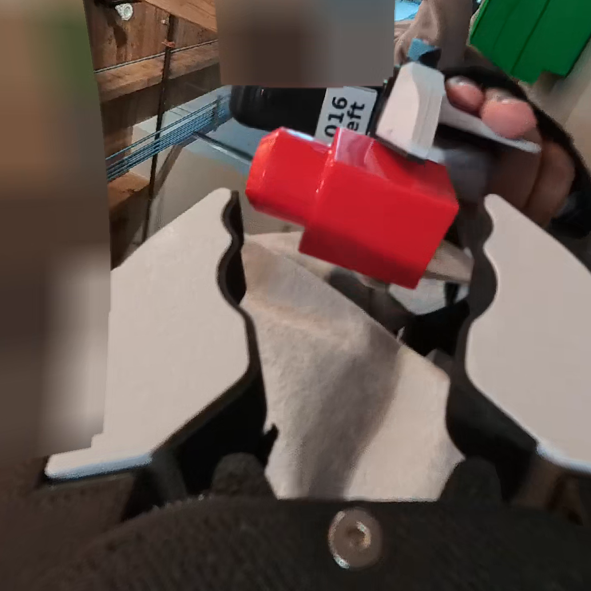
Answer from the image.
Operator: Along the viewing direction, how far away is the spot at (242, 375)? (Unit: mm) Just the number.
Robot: 78
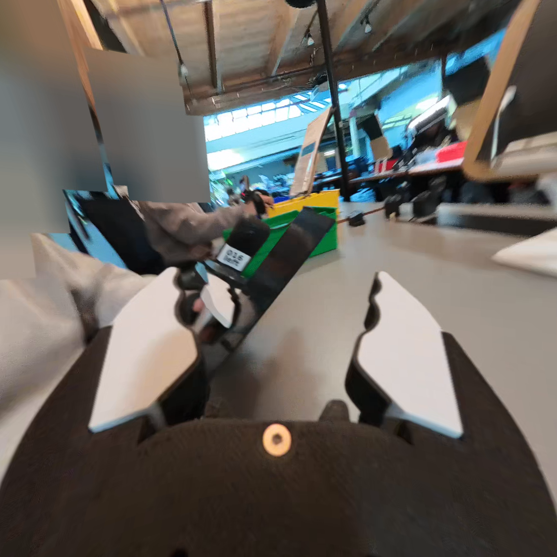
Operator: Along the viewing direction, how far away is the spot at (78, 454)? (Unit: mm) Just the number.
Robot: 51
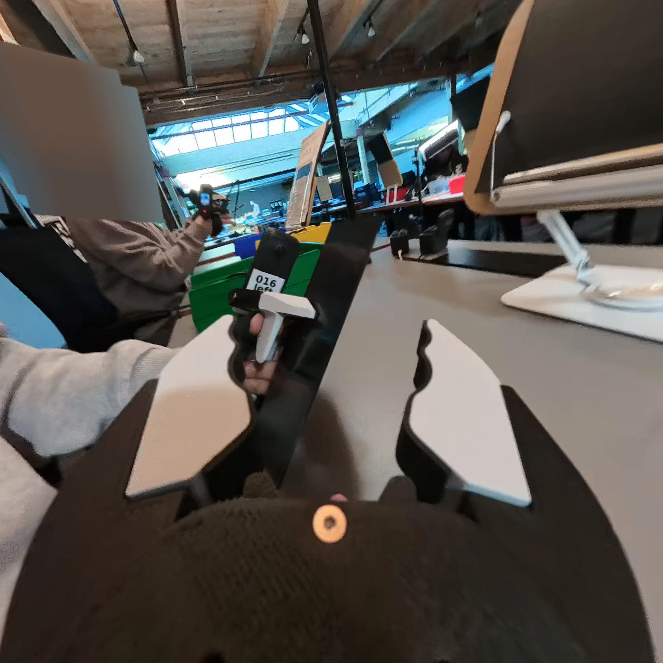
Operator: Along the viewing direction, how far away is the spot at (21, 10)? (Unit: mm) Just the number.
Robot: 2909
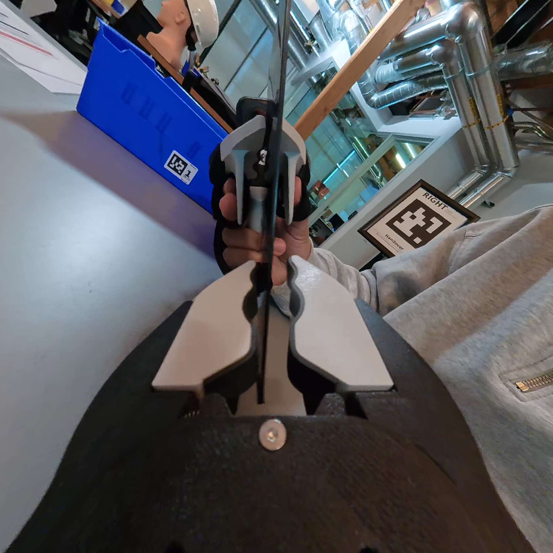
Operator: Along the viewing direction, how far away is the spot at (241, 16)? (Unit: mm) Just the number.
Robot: 4995
